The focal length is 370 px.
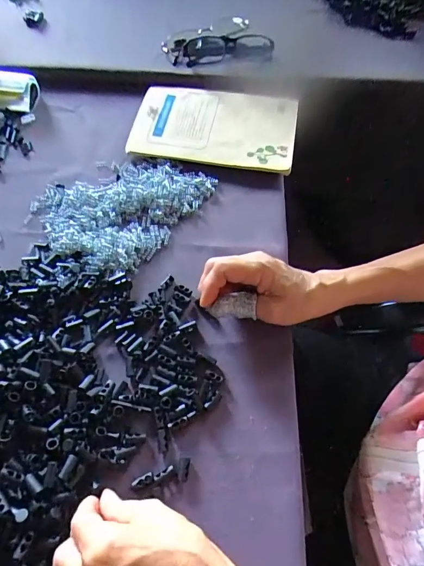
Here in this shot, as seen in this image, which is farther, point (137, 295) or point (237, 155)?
point (237, 155)

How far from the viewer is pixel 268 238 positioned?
425 millimetres

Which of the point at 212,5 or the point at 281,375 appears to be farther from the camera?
the point at 212,5

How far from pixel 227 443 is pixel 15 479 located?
0.171 meters

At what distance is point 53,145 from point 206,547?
1.591ft

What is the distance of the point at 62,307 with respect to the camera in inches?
14.81

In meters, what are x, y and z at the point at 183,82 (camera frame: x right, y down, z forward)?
(-0.041, -0.289, 0.539)

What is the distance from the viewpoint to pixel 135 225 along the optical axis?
42.6cm

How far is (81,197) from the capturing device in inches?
17.17

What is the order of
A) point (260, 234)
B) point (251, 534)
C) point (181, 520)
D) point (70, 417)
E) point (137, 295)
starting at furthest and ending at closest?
point (260, 234), point (137, 295), point (70, 417), point (251, 534), point (181, 520)

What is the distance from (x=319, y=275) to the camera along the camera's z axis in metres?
0.360

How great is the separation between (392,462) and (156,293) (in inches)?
10.58

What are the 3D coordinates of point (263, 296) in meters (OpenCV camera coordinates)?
(0.047, 0.012, 0.341)

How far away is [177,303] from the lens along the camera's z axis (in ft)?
1.247

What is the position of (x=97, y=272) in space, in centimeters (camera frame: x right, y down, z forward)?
(-12.1, -1.1, 39.3)

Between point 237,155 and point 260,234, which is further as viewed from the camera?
point 237,155

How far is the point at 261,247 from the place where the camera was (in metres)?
0.425

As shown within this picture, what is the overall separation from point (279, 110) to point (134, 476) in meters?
0.465

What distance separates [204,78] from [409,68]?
0.354 meters

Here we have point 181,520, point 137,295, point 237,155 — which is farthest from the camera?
point 237,155

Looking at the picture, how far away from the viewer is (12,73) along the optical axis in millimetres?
513

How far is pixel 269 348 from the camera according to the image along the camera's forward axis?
14.17 inches

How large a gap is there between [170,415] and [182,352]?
5.7 centimetres
